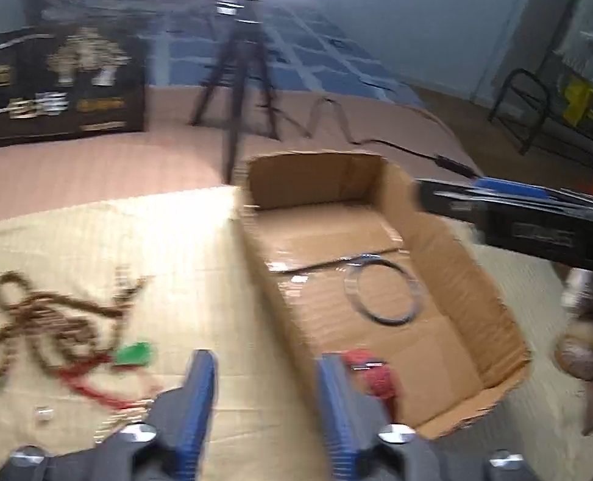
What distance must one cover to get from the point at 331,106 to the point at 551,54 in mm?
1624

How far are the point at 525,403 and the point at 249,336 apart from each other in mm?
268

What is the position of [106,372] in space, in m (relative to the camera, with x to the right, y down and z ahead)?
(-0.131, 0.091, 0.225)

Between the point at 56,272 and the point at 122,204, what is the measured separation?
0.097 m

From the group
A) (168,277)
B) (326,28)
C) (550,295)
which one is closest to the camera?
(168,277)

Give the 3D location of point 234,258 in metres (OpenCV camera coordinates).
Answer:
(-0.053, 0.015, 0.323)

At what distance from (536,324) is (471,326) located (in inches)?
5.31

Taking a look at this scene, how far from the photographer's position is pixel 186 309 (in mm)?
277

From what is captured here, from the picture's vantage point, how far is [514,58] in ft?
5.884

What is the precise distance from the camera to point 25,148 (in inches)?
14.55

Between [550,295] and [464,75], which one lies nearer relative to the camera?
[550,295]

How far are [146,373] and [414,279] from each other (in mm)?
254

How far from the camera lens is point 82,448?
184 mm

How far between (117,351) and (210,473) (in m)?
0.109

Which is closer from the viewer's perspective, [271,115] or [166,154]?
[166,154]

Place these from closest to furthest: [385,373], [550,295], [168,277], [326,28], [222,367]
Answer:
[385,373]
[222,367]
[168,277]
[550,295]
[326,28]

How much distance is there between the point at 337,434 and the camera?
7.7 cm

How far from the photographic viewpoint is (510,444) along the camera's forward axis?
0.252 metres

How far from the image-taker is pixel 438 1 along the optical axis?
4.964 feet

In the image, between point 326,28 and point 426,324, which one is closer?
point 426,324

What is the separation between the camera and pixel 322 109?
57.6cm

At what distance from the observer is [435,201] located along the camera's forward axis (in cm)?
19.2

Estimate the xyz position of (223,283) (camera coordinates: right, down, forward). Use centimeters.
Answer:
(-6.0, 3.5, 30.3)
